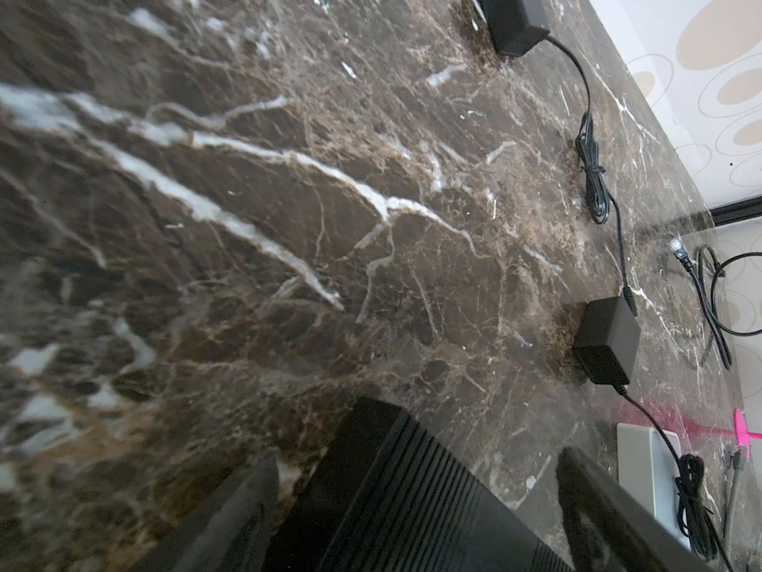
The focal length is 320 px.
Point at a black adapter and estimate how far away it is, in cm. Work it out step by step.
Location: (606, 342)
Opposite edges: (577, 333), (637, 345)
Size in pixels = sqrt((637 - 577)**2 + (345 - 333)**2) = 61 px
Physical size ~ 4.3 cm
Distance from the camera = focal length * physical size / size in pixels = 320 * 4.3 / 61 = 22.6 cm
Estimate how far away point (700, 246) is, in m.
0.558
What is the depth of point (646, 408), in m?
0.294
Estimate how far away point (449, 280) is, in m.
0.161
